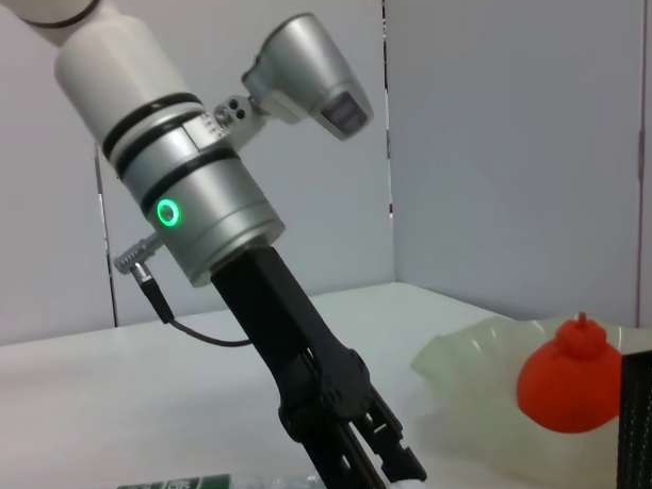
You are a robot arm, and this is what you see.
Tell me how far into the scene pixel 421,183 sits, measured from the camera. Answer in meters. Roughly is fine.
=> I'd estimate 0.88 meters.
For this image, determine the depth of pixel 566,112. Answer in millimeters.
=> About 664 millimeters from the camera.
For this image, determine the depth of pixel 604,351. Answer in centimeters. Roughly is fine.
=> 45 centimeters.
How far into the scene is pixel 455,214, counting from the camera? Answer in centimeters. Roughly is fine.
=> I'd say 83 centimeters.
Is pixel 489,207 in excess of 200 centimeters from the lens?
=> no
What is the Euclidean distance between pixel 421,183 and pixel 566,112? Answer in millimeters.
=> Close to 254 millimeters.
